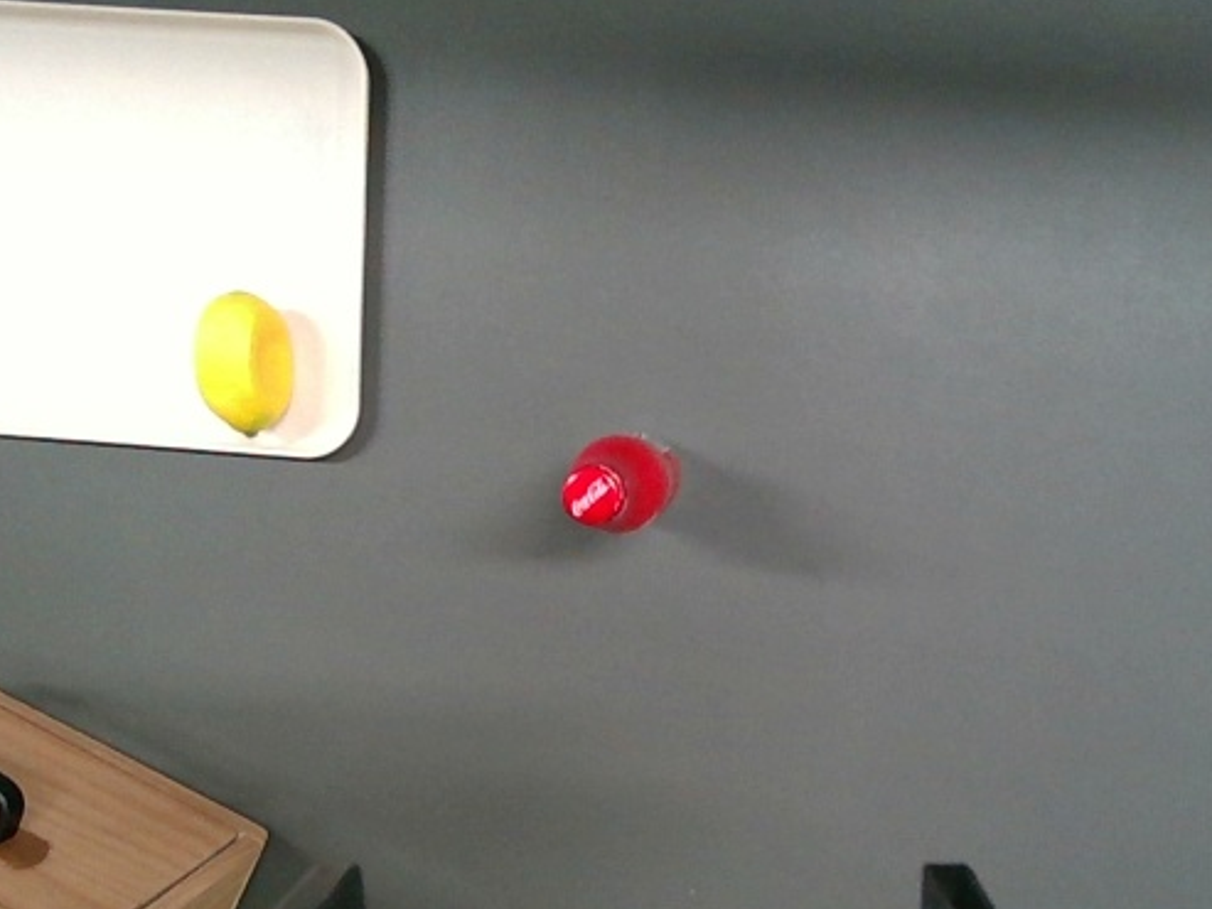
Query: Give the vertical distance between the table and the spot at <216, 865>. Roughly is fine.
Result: 5 centimetres
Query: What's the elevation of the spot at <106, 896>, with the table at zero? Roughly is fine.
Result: 11 centimetres
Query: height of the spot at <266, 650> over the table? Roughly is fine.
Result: 0 centimetres
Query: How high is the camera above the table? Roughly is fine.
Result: 60 centimetres
